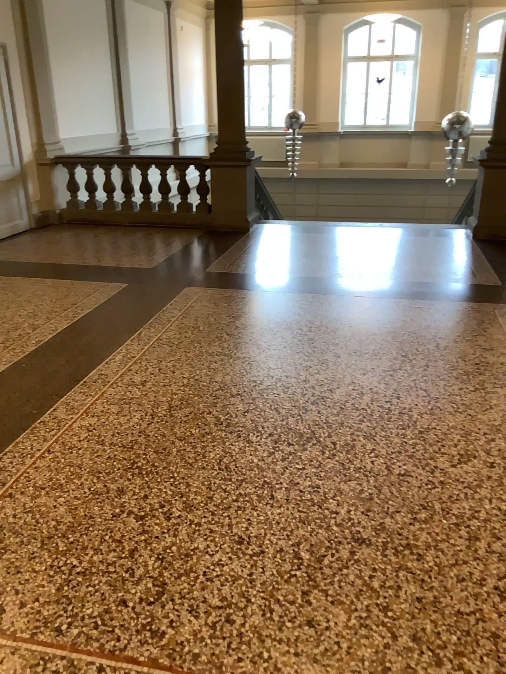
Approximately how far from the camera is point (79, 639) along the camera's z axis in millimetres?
1674

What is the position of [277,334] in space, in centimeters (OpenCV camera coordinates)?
(17, 3, 392)

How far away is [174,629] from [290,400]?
4.95 ft

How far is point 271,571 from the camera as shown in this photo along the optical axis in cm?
191

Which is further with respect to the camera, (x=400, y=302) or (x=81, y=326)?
(x=400, y=302)

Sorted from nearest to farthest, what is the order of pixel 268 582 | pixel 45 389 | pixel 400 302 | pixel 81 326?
pixel 268 582 < pixel 45 389 < pixel 81 326 < pixel 400 302

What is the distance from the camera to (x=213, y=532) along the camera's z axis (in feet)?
6.88

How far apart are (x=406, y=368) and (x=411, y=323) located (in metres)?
0.78

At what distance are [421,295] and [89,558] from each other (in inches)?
139

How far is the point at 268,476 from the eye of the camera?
2.42 meters

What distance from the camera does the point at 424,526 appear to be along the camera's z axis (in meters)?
2.11

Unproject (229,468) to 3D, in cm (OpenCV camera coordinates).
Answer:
(-10, 61, 247)

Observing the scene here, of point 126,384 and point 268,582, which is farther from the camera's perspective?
point 126,384

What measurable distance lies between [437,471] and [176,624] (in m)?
1.29

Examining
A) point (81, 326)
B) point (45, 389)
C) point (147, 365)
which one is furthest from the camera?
point (81, 326)

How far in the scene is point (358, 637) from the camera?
167 cm

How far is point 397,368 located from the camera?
11.1 feet

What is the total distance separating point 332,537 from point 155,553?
64 centimetres

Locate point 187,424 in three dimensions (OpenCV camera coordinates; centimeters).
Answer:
(-33, 48, 283)

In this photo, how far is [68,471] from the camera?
8.05ft

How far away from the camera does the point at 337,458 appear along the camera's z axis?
254 cm

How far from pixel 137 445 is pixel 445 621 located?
4.96ft
